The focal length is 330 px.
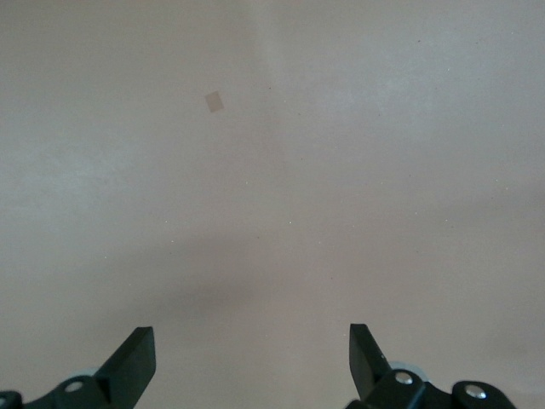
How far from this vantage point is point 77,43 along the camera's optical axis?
21.09 inches

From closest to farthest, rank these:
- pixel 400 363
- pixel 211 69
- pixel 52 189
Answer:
pixel 211 69 → pixel 52 189 → pixel 400 363

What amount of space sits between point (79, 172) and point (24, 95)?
6.05 inches

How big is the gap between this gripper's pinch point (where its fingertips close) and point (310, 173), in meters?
0.42

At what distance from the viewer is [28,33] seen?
535 millimetres

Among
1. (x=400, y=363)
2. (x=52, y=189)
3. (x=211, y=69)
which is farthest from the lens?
(x=400, y=363)

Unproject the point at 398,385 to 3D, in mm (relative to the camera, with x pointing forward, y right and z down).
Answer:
(101, 38, 55)

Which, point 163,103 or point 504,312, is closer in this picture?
point 163,103

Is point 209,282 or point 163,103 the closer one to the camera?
point 163,103

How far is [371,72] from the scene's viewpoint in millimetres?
535

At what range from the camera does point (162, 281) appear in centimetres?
59.7

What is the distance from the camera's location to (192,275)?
594mm

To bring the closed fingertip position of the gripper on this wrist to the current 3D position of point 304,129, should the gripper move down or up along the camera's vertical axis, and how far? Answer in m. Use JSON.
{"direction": "up", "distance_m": 0.193}

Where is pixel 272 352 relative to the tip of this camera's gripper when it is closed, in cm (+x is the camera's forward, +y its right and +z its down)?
(45.0, 0.6, 20.7)

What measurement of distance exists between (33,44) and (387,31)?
22.72 inches

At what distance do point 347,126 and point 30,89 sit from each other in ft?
1.75

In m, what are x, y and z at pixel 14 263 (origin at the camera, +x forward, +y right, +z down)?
(0.596, -0.476, 0.101)

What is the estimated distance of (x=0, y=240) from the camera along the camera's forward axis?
590 mm

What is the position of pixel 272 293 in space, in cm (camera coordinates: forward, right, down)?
(59.7, -0.6, 15.4)

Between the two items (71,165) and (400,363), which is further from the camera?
(400,363)

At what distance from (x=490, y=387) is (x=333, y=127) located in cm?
49.2

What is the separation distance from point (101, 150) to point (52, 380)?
45.6 centimetres

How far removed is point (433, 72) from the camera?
1.750 ft

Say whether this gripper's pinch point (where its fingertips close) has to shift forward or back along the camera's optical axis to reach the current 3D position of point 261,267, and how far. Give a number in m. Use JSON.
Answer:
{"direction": "forward", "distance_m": 0.425}

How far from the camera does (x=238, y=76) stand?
1.768 feet

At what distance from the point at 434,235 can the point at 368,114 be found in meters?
0.24

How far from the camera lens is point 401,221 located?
1.876 ft
